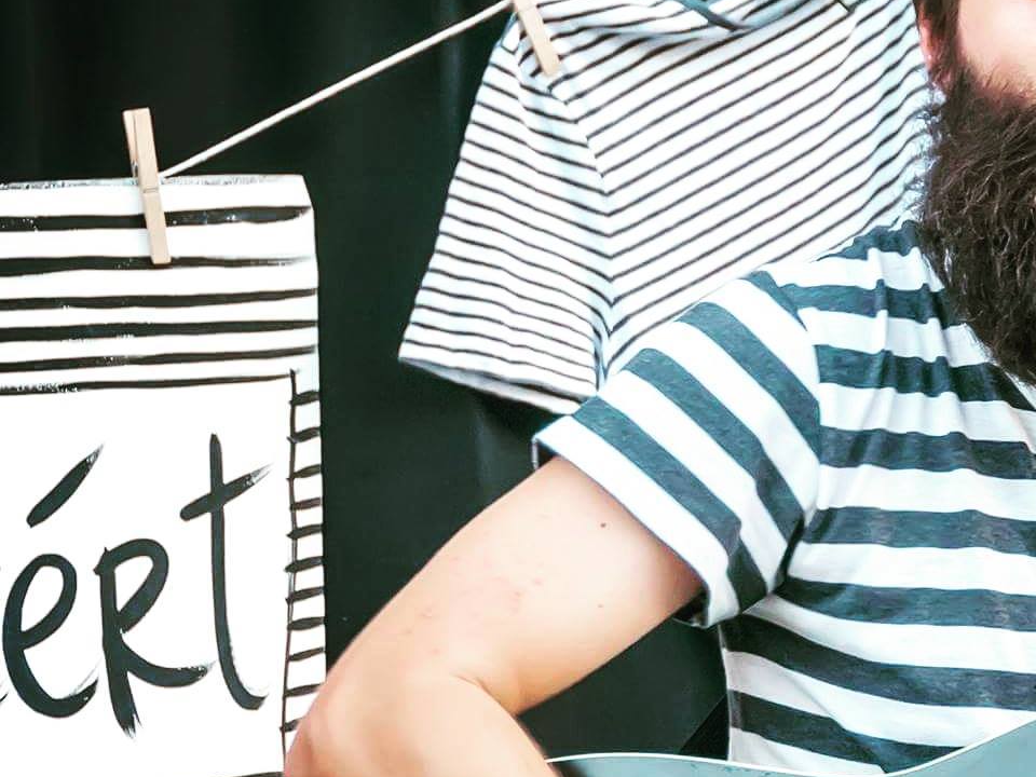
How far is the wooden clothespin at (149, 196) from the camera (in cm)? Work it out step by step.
Edge pixels: (135, 108), (160, 266)
True size ~ 8.9 cm
Apparent size = sqrt((160 - 135)**2 + (266 - 108)**2) = 160 px
Focal length ~ 4650 px
Distance from the camera = focal length * true size / apparent size = 4650 * 8.9 / 160 = 258.7 cm
